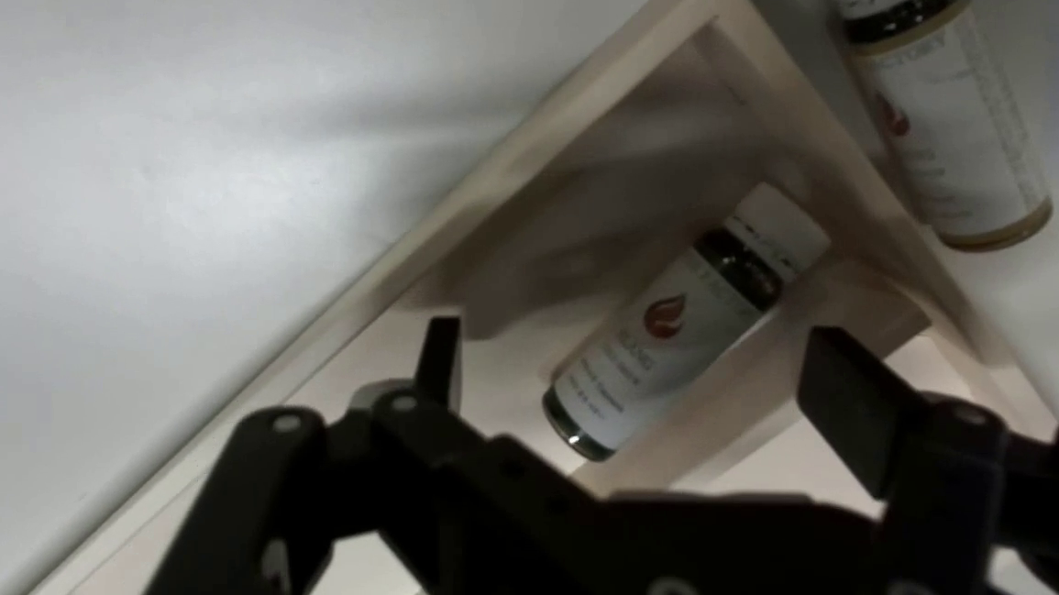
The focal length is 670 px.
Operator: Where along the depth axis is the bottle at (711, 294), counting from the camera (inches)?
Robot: Depth: 6.1 in.
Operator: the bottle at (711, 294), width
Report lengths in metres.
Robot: Around 0.023 m across.
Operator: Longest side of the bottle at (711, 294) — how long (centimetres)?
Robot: 7.9 cm or so.
